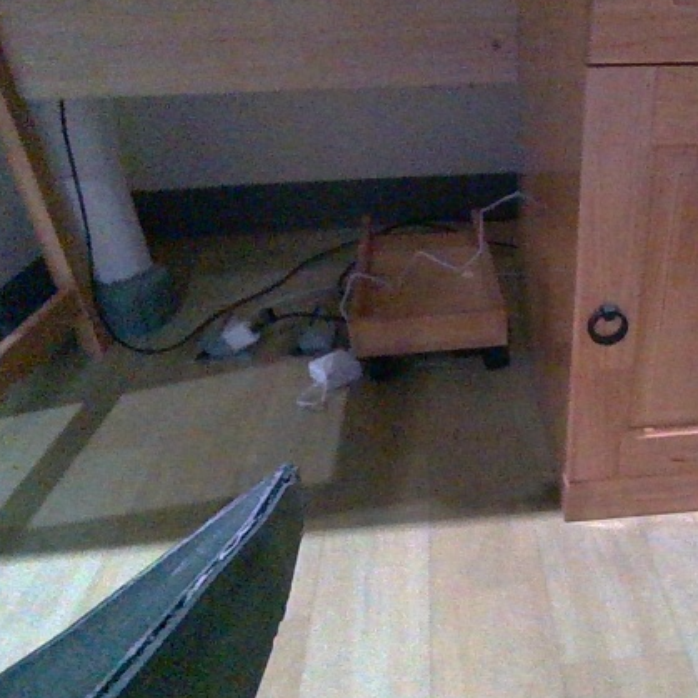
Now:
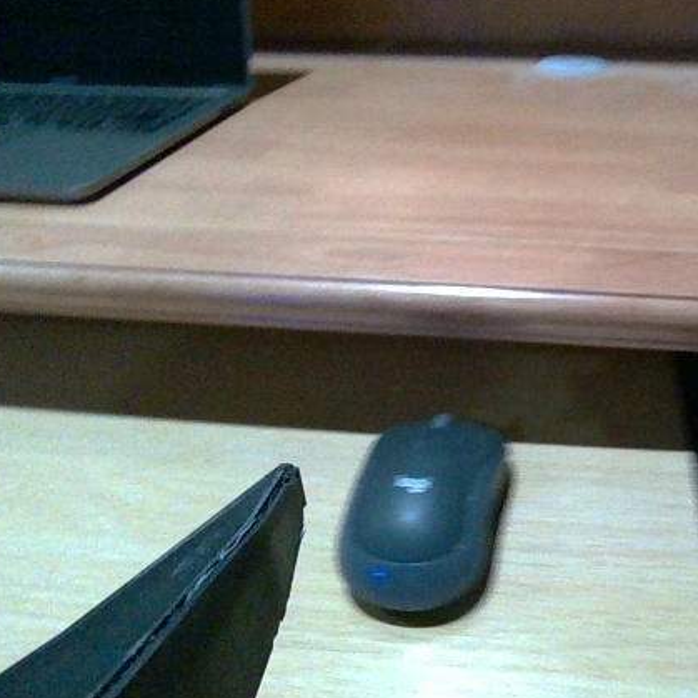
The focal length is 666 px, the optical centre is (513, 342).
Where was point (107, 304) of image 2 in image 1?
out of view
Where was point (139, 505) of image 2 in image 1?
out of view
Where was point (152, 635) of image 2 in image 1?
on the gripper
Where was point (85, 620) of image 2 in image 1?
on the gripper
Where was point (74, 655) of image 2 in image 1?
on the gripper
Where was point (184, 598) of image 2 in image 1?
on the gripper
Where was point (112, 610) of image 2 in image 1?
on the gripper
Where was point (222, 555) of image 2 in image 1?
on the gripper
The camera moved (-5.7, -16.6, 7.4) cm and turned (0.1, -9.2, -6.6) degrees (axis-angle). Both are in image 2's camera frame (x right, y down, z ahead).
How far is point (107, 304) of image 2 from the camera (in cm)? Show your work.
In image 1: out of view, so can't triangulate
Depth by eye ≈ 28.7 cm
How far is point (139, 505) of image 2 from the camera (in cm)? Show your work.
In image 1: out of view, so can't triangulate
Depth by eye ≈ 28.3 cm
